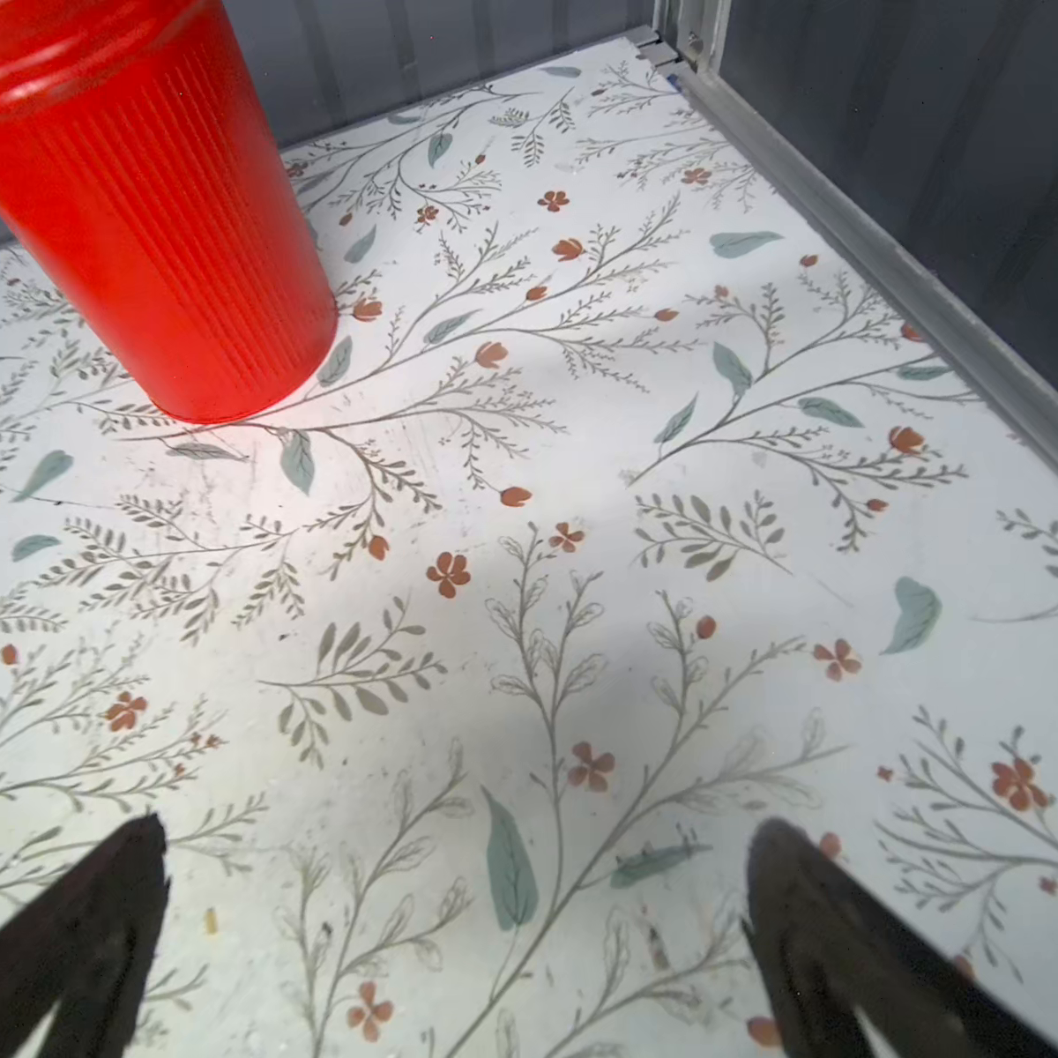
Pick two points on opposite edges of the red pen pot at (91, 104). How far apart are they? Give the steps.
Physical span ≈ 9.5 cm
Edges: (22, 242), (239, 53)
Span in the image = sqrt((239 - 22)^2 + (242 - 53)^2) = 288 px
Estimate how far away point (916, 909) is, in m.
0.154
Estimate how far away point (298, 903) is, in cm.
17.8
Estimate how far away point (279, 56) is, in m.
0.393
